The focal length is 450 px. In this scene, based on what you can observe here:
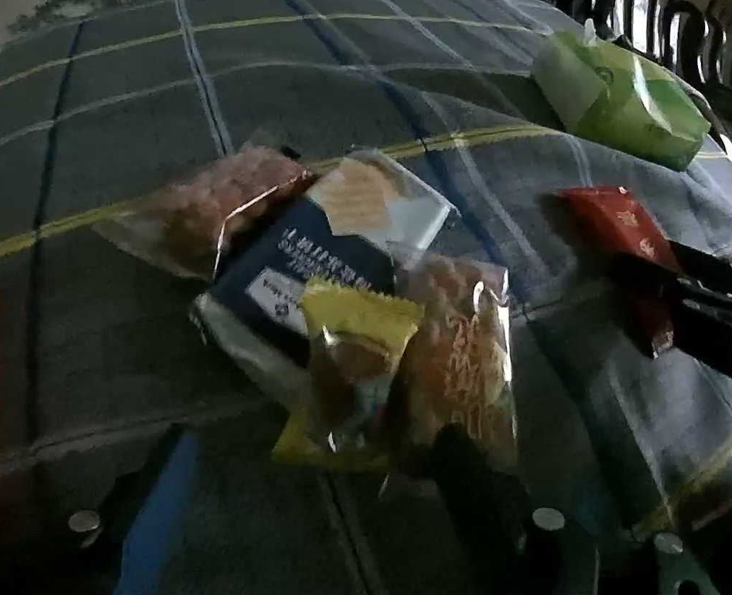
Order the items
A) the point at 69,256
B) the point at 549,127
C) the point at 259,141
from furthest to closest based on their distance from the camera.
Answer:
1. the point at 549,127
2. the point at 259,141
3. the point at 69,256

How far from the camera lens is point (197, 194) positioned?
0.550ft

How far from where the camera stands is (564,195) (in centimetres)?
24.0

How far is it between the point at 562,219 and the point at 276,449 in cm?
19.4

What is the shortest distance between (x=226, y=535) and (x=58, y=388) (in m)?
0.085

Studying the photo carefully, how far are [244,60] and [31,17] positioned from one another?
0.752 m

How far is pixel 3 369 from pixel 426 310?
0.169 metres

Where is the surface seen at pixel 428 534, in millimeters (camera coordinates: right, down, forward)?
(23, 79, 134)

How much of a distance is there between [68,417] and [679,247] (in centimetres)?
31.2

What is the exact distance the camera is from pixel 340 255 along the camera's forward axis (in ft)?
0.562

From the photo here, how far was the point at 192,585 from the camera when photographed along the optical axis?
0.110 meters

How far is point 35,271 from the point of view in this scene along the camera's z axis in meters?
0.163

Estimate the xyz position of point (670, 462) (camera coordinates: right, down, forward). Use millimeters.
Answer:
(142, 72, 159)

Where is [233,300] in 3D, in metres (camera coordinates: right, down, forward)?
(-0.045, 0.001, 0.148)

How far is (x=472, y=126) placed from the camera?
0.260 meters

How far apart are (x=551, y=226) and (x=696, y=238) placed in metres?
0.143

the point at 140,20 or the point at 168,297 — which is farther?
the point at 140,20

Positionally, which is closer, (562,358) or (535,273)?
(562,358)

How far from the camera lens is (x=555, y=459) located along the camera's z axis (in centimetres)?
15.5

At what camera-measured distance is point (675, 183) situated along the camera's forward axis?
283 mm

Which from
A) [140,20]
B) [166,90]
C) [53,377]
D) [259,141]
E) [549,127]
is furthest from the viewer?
[140,20]

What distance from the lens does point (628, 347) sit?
19.1 centimetres

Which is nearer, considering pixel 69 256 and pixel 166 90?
pixel 69 256
